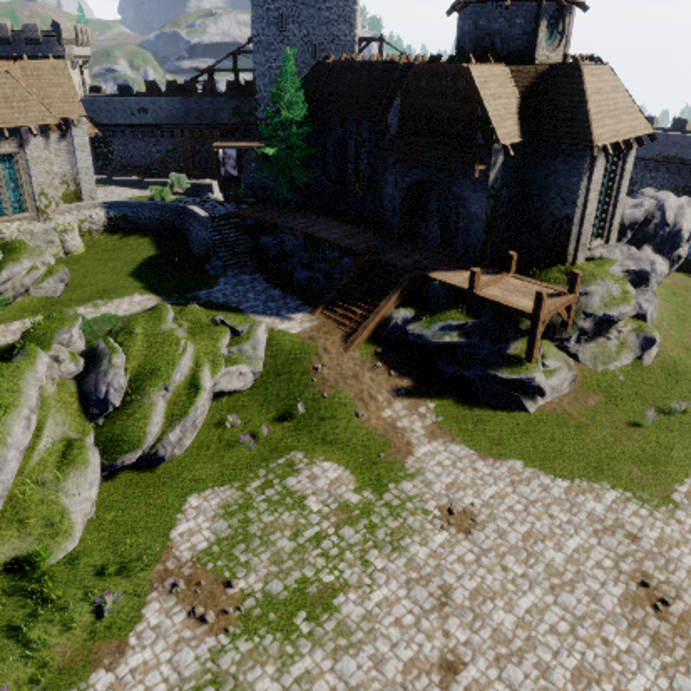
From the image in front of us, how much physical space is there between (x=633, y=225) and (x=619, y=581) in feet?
65.7

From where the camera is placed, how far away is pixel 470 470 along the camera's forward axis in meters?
19.7

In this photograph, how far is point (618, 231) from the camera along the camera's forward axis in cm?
2926

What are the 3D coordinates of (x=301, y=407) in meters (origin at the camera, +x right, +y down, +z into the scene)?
(-1.75, 2.31, 21.44)

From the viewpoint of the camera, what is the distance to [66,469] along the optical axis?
1733cm

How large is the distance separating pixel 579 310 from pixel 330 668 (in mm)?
17679

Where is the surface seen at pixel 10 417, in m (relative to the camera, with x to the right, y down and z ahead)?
(-10.06, 2.09, 16.02)

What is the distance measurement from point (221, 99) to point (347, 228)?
29270 millimetres

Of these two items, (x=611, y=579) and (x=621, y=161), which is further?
(x=621, y=161)

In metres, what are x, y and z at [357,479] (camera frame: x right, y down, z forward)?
(0.35, 4.48, 19.21)

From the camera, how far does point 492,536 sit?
17359 millimetres

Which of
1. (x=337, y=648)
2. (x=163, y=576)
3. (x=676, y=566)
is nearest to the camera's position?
(x=337, y=648)

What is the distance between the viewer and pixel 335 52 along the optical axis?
46.8 meters

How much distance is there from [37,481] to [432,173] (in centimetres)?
1983

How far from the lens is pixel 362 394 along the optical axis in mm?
22314

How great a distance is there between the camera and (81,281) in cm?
2846

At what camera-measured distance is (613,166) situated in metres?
26.0

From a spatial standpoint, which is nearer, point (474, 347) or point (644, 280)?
point (474, 347)

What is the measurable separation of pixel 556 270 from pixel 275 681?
790 inches

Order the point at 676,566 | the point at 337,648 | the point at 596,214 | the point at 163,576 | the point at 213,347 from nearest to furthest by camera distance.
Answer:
the point at 337,648, the point at 163,576, the point at 676,566, the point at 213,347, the point at 596,214

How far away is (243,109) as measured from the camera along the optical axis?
5117cm

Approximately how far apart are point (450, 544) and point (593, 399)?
10.4 meters

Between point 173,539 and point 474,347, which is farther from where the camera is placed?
point 474,347
